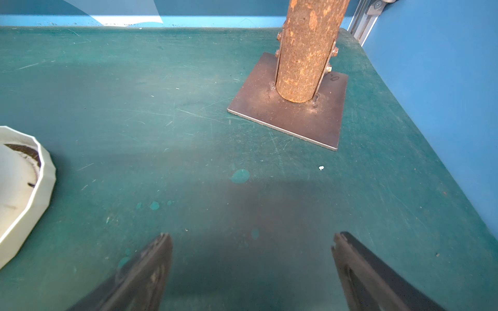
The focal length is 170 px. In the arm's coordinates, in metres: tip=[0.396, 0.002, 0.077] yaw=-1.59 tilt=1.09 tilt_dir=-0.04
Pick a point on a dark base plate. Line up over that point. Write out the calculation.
Dark base plate: at (310, 120)
Spot straight below the gripper: (245, 260)
Error right in the picture ≈ 0.086 m
Error up in the picture ≈ 0.156 m
Picture right, in the arm's axes = (cos(yaw), sin(yaw)) = (cos(-1.59), sin(-1.59)) = (-0.019, -1.000)
Picture up, in the arm's axes = (-sin(yaw), cos(yaw)) = (1.000, -0.019)
Move = error right * picture right + error up * picture up = 0.086 * (-0.019, -1.000) + 0.156 * (1.000, -0.019) = (0.154, -0.089) m
Target = tip + move = (0.396, 0.002) + (0.154, -0.089) = (0.550, -0.087) m
Distance to move = sqrt(0.154^2 + (-0.089)^2) = 0.178 m
Lined up to begin with (within 0.02 m)? 0.178 >= 0.02, so no
